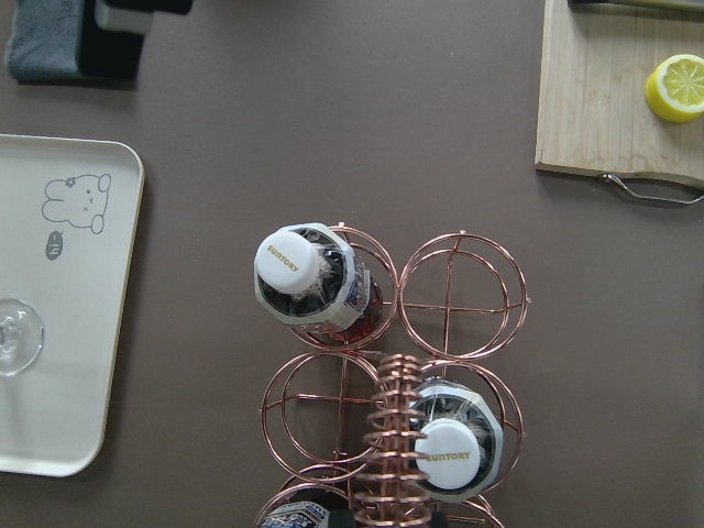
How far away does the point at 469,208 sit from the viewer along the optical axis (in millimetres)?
486

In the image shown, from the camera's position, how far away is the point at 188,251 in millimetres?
483

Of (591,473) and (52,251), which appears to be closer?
(591,473)

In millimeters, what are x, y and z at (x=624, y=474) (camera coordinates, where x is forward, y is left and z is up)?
(444, -236, -181)

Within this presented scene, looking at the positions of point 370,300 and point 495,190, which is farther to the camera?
point 495,190

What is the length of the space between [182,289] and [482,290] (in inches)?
10.97

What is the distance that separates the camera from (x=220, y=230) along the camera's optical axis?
48.6 centimetres

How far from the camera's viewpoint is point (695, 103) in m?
0.462

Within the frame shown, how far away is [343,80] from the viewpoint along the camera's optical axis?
1.675ft

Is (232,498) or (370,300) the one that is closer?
(370,300)

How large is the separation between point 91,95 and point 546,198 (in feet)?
1.505

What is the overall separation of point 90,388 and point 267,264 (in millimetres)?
297

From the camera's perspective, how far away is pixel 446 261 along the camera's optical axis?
478 mm

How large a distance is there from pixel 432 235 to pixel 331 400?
17.8 cm

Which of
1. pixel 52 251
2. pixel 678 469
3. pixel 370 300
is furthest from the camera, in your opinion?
pixel 52 251

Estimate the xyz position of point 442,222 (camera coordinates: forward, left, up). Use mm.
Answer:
(484, -85, 42)

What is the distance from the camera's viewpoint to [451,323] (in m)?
0.468

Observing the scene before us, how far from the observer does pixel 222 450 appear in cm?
45.2

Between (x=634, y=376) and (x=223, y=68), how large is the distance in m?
0.488

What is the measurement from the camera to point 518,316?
468mm

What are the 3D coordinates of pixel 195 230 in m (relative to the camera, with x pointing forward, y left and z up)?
(0.487, 0.149, 0.035)

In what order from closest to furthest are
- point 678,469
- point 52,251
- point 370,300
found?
point 370,300 < point 678,469 < point 52,251
